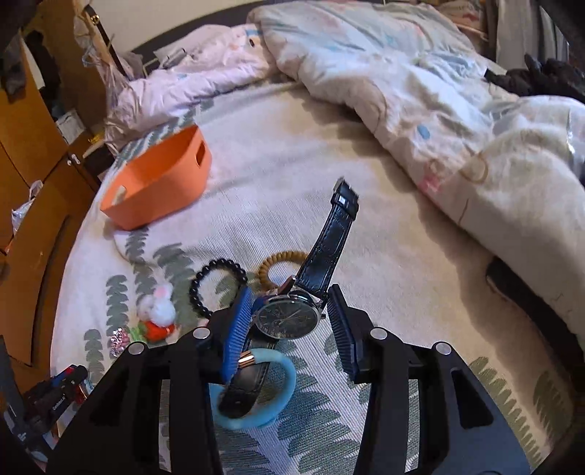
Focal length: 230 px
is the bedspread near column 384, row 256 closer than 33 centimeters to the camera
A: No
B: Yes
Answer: B
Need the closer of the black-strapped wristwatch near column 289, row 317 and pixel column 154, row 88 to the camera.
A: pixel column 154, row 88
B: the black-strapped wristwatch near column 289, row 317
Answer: B
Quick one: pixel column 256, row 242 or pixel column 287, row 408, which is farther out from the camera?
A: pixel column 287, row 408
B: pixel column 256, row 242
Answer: B
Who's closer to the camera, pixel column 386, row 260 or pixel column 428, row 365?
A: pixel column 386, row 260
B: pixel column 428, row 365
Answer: B
